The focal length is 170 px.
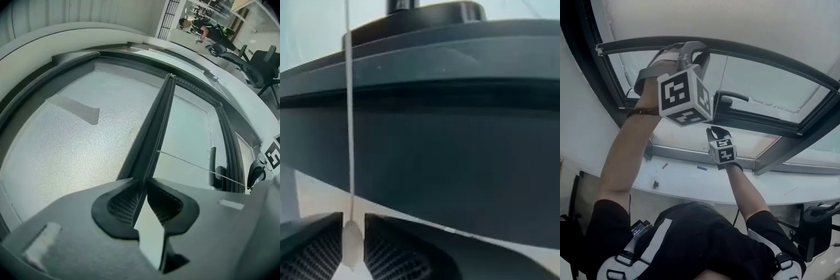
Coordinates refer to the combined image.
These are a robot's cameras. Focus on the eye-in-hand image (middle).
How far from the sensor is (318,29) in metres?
0.175

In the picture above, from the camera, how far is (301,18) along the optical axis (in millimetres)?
180

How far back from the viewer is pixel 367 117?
0.307ft

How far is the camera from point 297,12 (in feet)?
0.592

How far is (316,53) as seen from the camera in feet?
0.601

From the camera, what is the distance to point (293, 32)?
191 mm

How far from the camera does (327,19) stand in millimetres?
168

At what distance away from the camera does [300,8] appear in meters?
0.176

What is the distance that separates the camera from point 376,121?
86mm
